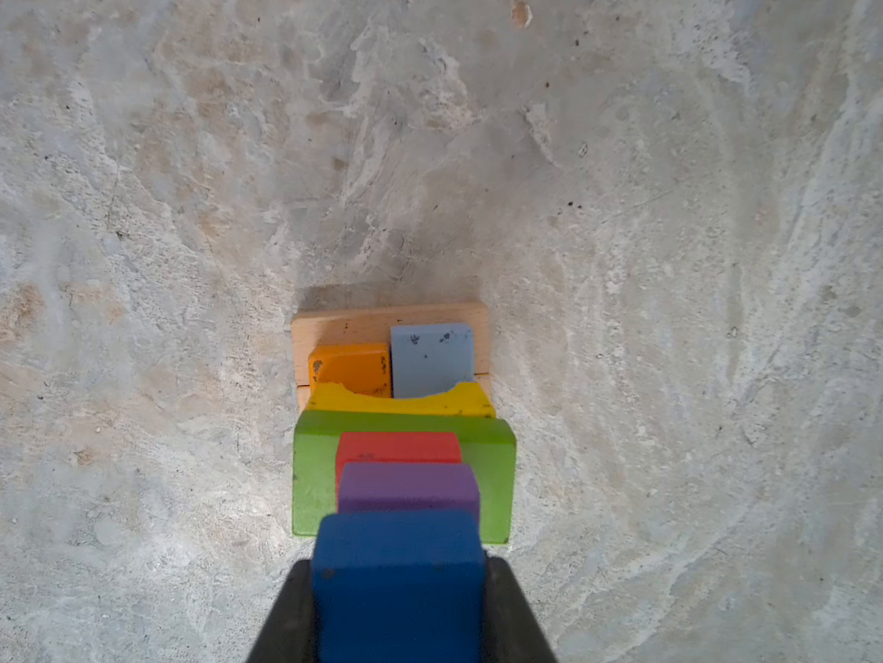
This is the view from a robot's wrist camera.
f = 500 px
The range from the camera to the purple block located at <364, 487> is 11 cm.
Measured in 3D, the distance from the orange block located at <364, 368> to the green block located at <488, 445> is 6 cm.
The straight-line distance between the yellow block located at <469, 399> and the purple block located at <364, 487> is 6 cm.
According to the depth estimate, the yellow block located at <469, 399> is 16 cm from the camera.
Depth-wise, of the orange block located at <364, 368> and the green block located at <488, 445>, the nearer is the green block.
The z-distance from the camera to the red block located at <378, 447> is 12 cm.
